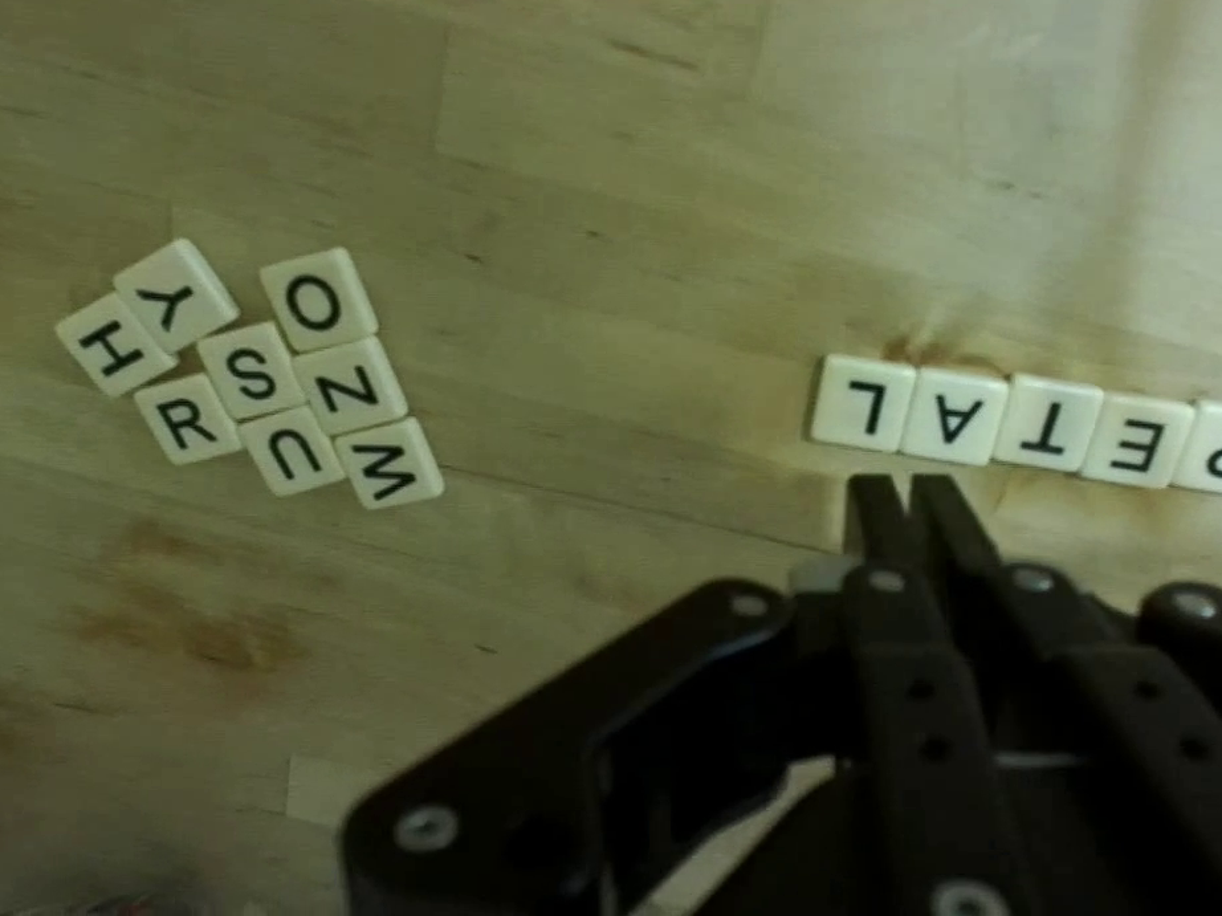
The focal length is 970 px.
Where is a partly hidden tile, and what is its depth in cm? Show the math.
Position in the image: (391, 469)
Opposite edges: (349, 477), (432, 455)
Span in the image = √((432 - 349)² + (477 - 455)²) = 86 px
Real span ≈ 1.9 cm
Depth = focal length × real span / span in the image = 970 × 1.9 / 86 = 21.4 cm
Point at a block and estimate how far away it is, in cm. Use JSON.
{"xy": [167, 284], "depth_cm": 19.7}
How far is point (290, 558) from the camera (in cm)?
22.8
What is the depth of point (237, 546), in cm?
22.8
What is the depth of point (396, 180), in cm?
18.9
